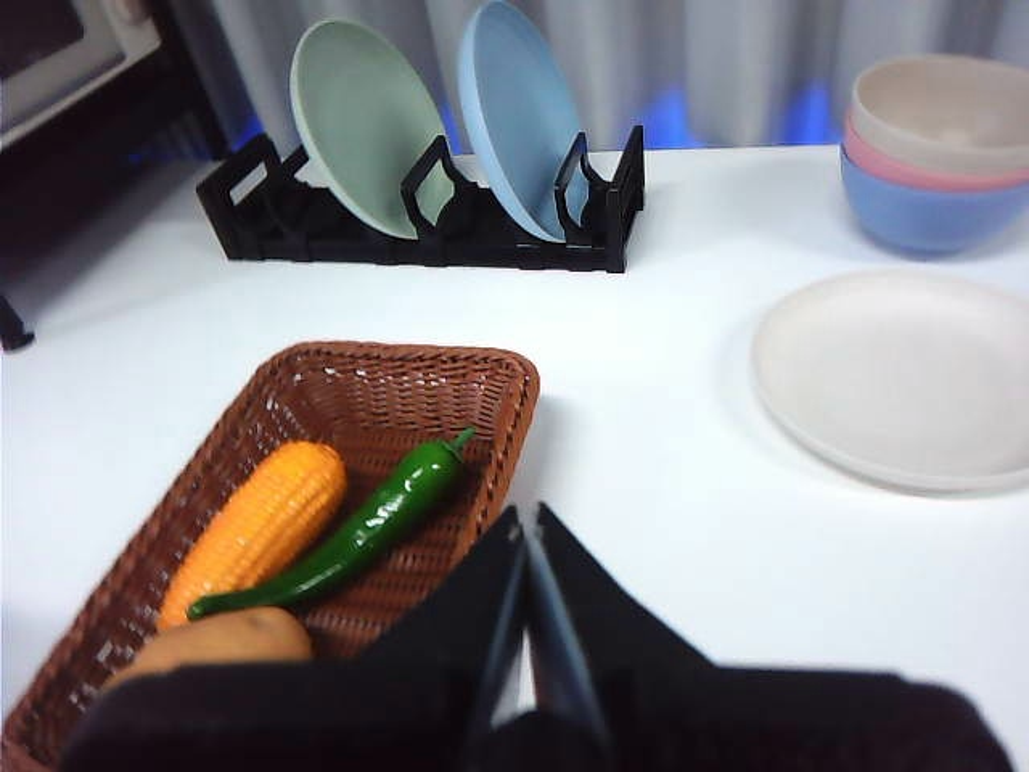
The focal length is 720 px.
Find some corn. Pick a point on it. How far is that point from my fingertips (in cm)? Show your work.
Where the fingertips would meet: at (533, 557), depth ~ 12.3 cm
Corn: at (277, 513), depth ~ 39.6 cm
Ahead = object depth - fingertip depth = 39.6 - 12.3 = 27.3 cm
Right of the fingertips ~ -13.7 cm
Down from the fingertips ~ 4.1 cm
Total distance = sqrt(ahead**2 + right**2 + down**2) = sqrt(27.3**2 + (-13.7)**2 + 4.1**2) = 30.8 cm
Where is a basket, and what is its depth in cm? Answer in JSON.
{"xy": [373, 401], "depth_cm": 49.1}
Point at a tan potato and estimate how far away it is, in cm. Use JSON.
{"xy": [266, 634], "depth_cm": 33.5}
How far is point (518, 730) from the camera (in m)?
0.09
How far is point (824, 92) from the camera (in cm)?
71.8
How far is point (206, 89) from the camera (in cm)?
85.6
